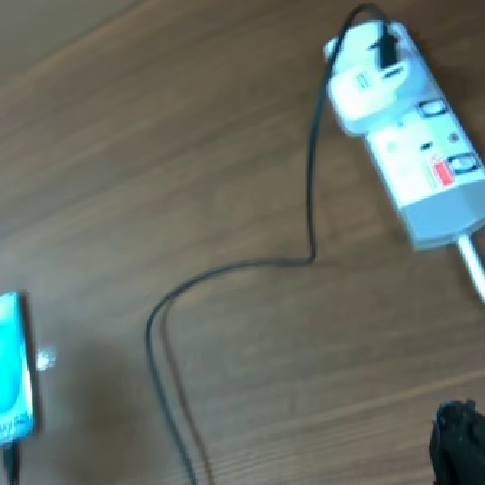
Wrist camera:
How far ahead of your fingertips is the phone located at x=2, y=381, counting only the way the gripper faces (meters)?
0.292

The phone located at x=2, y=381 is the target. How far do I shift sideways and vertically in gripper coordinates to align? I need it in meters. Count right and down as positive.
-0.205, 0.239

